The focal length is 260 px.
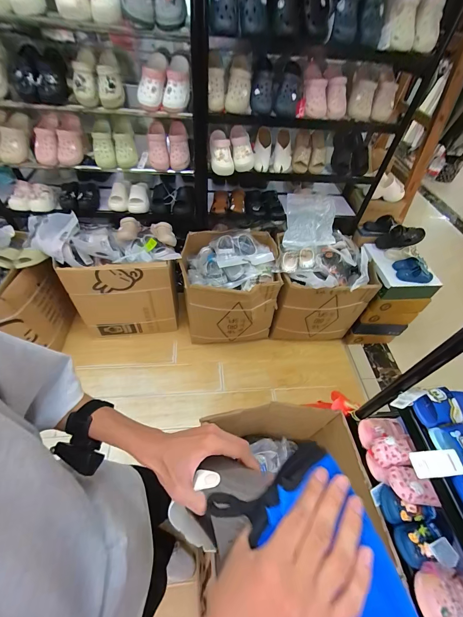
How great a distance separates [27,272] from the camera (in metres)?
1.397

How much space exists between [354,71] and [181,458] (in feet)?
5.562

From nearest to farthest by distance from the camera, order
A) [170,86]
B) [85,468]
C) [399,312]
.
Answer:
[85,468] → [170,86] → [399,312]

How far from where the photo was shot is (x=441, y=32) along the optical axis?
1.093m

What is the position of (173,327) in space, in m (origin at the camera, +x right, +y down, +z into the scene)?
(-0.403, 0.130, 1.838)

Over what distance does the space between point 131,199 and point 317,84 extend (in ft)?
3.572

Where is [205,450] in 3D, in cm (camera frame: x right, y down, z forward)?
(-3.4, 18.4, 34.0)

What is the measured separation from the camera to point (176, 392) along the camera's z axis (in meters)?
1.631

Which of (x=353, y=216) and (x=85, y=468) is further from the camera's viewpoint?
(x=353, y=216)

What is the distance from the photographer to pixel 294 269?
1482mm

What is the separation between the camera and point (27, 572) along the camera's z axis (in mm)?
231

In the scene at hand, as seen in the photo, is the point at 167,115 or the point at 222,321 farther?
the point at 222,321

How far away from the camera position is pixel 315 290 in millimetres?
1470

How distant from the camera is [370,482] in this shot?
77.3 cm

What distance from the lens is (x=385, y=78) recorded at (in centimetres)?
130.6

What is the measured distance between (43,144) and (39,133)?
0.228 ft

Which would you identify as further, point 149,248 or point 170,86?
point 149,248

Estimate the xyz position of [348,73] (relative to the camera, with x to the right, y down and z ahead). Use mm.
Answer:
(544, -1098, 1228)

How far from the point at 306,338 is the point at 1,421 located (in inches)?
69.31

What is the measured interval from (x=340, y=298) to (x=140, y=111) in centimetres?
138.5

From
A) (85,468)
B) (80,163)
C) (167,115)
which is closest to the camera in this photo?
(85,468)

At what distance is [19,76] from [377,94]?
1602mm

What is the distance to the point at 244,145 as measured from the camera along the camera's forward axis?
133.4 cm
